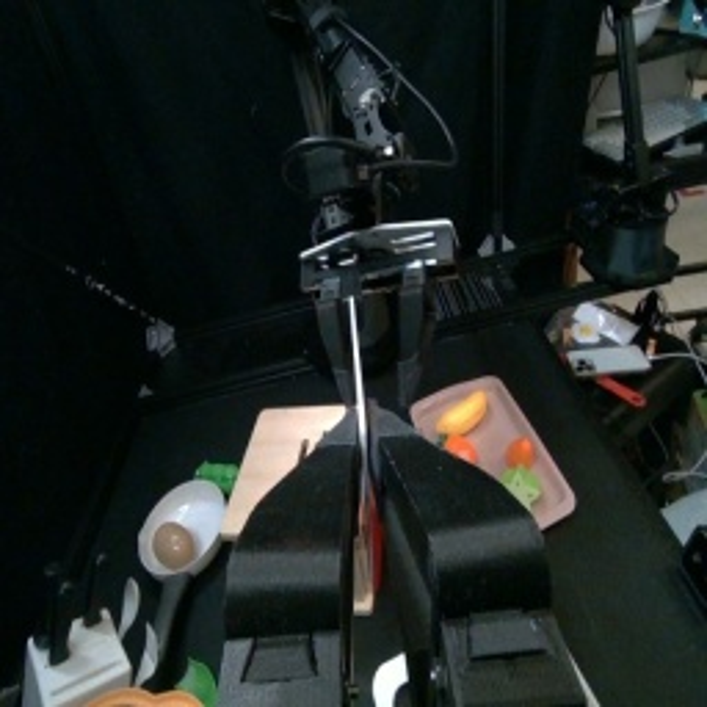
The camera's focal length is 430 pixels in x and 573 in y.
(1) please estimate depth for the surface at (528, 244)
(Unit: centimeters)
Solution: 95.1 cm
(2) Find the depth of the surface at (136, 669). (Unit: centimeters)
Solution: 41.9 cm
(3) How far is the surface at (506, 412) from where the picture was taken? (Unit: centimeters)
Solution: 64.8 cm
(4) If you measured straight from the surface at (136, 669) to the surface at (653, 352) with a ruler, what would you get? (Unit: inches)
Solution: 41.1 in
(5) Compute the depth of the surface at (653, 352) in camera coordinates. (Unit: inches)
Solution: 36.7 in
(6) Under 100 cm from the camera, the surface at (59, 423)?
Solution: yes
